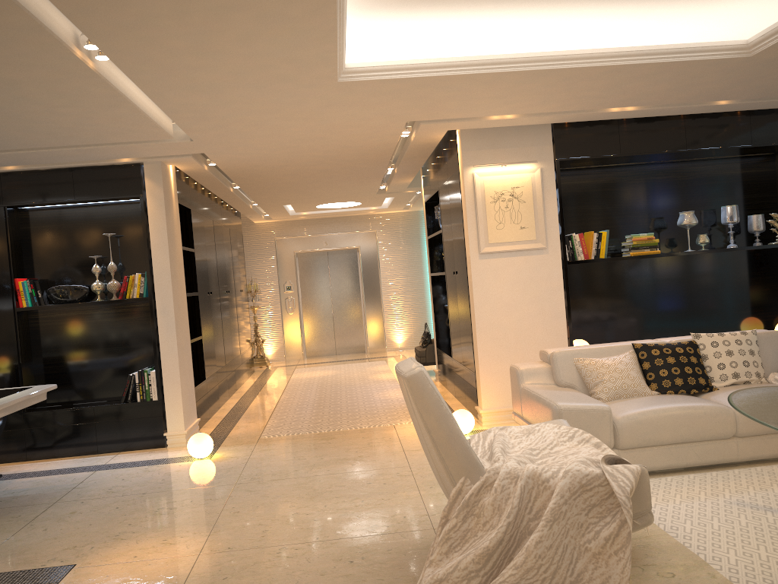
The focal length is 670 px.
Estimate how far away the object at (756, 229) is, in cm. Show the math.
Endpoints: (755, 214), (758, 245)
Actual size: about 31.1 cm
Apparent size = sqrt((758 - 755)^2 + (245 - 214)^2) = 31 px
Depth = focal length * actual size / apparent size = 670 * 31.1 / 31 = 672.2 cm
